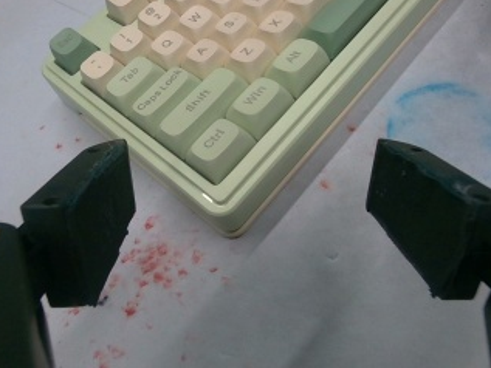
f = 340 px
Give me the width of the Ctrl key located at column 220, row 147, please.
(a) 0.040 m (b) 0.126 m (c) 0.071 m (d) 0.023 m

(d) 0.023 m

How far into the scene is the Ctrl key located at column 220, row 147, counting from the camera?
(a) 0.242 m (b) 0.484 m (c) 0.121 m

(c) 0.121 m

At what distance from the camera does the keyboard appear?
(a) 0.135 m (b) 0.062 m (c) 0.292 m (d) 0.634 m

(a) 0.135 m

